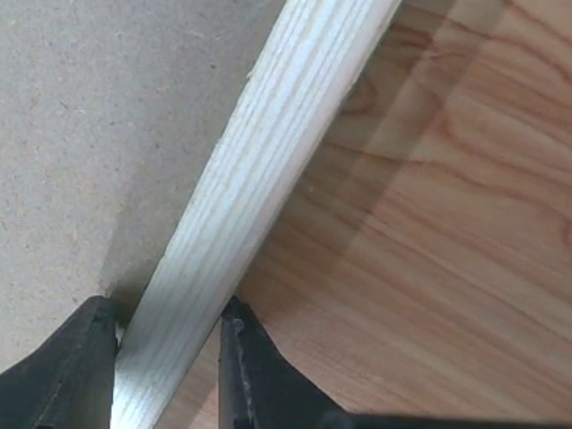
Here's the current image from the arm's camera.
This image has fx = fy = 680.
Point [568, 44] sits 12 centimeters from the camera.
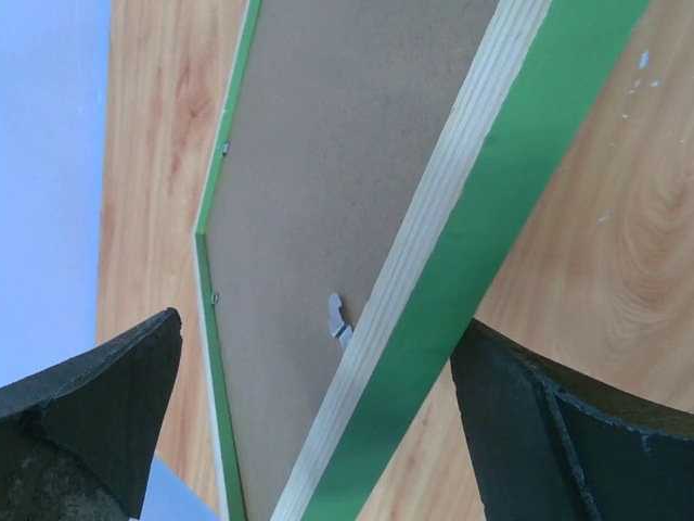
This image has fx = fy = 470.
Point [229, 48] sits 39 centimeters from the camera.
